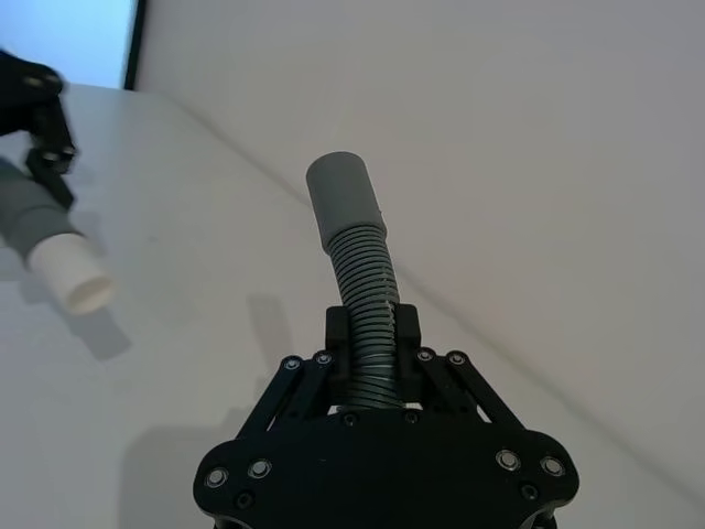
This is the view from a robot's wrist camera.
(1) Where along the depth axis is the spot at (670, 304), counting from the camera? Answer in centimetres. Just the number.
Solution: 37.9
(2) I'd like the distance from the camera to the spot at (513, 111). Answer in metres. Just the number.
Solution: 0.412
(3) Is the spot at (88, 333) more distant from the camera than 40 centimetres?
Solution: no
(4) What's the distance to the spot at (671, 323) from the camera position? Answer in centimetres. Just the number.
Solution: 38.2
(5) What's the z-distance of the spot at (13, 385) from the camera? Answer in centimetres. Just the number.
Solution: 22.4
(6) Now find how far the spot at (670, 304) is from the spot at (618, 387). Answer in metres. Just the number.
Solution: 0.097
